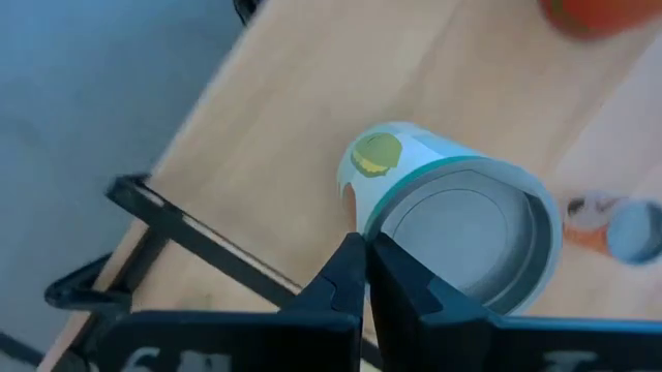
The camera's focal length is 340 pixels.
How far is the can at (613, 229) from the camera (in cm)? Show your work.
Real span: about 5.8 cm
Edge pixels: (608, 255), (620, 196)
Span in pixels = sqrt((620 - 608)^2 + (255 - 196)^2) = 60 px
Distance = focal length * real span / span in pixels = 340 * 5.8 / 60 = 32.9 cm
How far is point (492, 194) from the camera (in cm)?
12.0
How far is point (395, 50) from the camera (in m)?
0.188
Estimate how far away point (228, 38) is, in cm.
109.0
